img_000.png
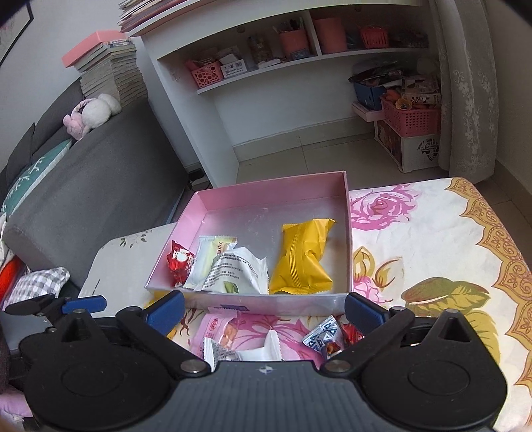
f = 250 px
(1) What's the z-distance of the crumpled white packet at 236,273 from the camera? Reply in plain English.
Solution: The crumpled white packet at 236,273 has a depth from the camera of 260mm.
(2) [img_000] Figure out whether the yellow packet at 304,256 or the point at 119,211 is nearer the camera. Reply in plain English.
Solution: Of the yellow packet at 304,256 and the point at 119,211, the one nearer the lens is the yellow packet at 304,256.
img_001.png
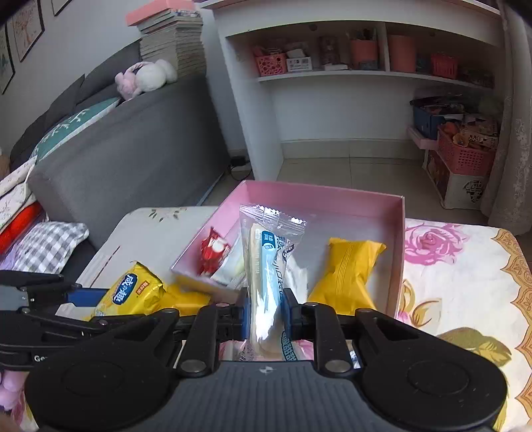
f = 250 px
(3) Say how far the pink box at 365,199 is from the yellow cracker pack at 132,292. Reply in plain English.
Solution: From the pink box at 365,199 to the yellow cracker pack at 132,292 it is 301mm.
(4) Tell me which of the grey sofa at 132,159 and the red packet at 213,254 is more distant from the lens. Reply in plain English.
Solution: Of the grey sofa at 132,159 and the red packet at 213,254, the more remote from the camera is the grey sofa.
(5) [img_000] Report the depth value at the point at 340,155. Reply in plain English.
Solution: The distance from the camera to the point at 340,155 comes out to 1006mm.
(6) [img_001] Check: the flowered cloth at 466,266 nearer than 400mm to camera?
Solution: Yes
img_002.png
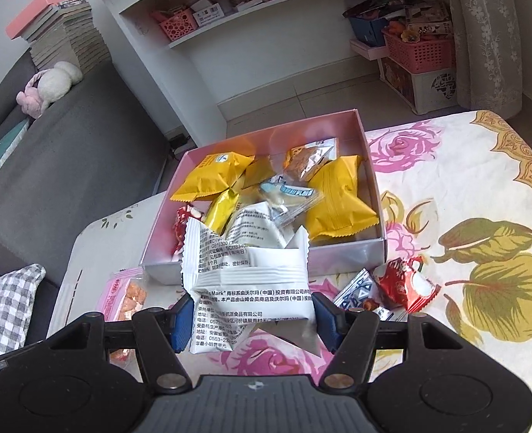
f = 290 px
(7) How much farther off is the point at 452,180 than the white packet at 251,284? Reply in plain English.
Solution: The depth gap between the white packet at 251,284 and the farther point at 452,180 is 140mm.
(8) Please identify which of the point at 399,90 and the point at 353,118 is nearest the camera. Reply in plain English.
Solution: Of the point at 399,90 and the point at 353,118, nearest the camera position is the point at 353,118.
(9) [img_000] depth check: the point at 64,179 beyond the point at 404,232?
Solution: Yes
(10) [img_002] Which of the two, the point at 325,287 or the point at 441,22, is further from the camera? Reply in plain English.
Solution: Of the point at 325,287 and the point at 441,22, the more distant from the viewpoint is the point at 441,22.
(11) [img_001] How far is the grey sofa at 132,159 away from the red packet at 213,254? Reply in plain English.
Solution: The red packet at 213,254 lies at a distance from the grey sofa at 132,159 of about 497mm.
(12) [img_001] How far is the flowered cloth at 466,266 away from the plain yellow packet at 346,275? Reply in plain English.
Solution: In the real scene, the flowered cloth at 466,266 and the plain yellow packet at 346,275 are separated by 183mm, point to point.
